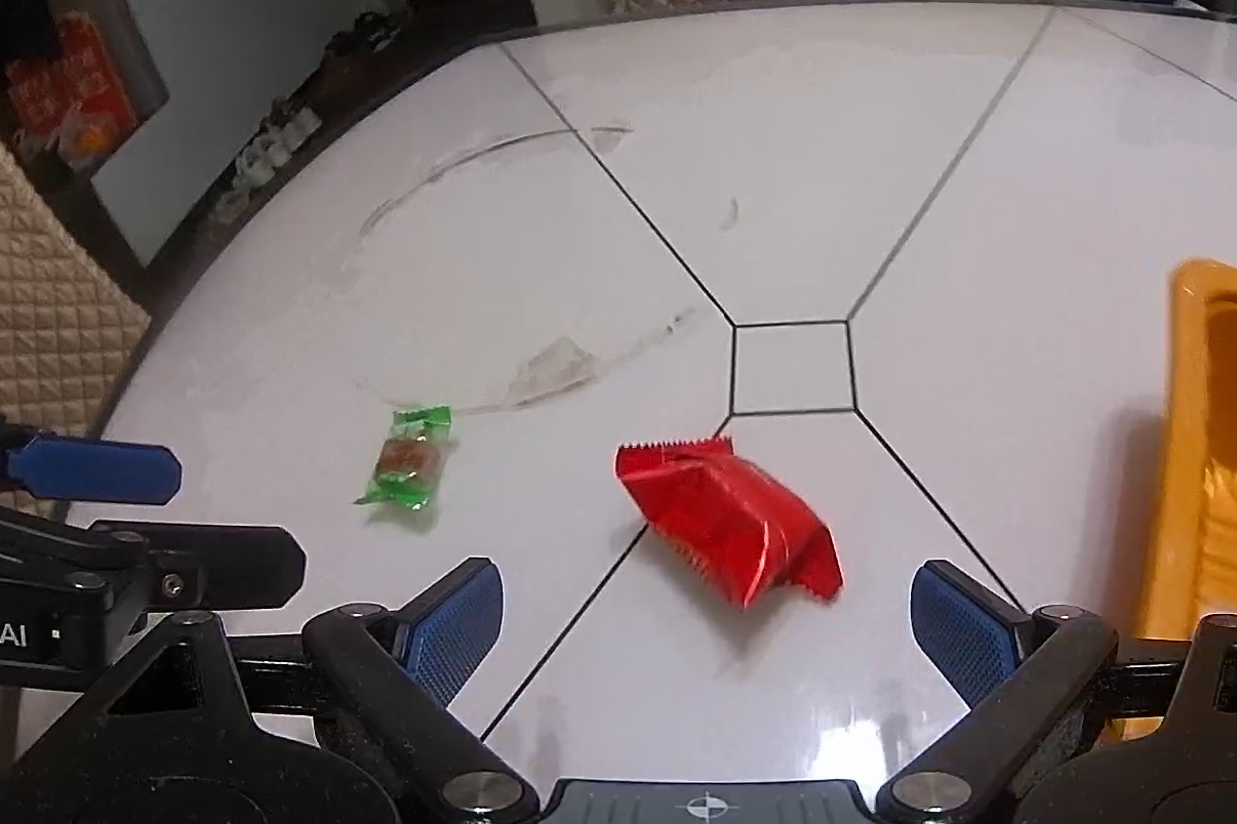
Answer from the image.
How broad is the red snack packet at pixel <733, 522>, in cm? No need to be exact.
=> 3cm.
Guess how far the red snack packet at pixel <733, 522> is from the lens. Give it in cm. No need to be exact.
=> 21cm.
What would a ruler say the red snack packet at pixel <733, 522> is, lengthwise, in cm? No need to be exact.
=> 6cm.
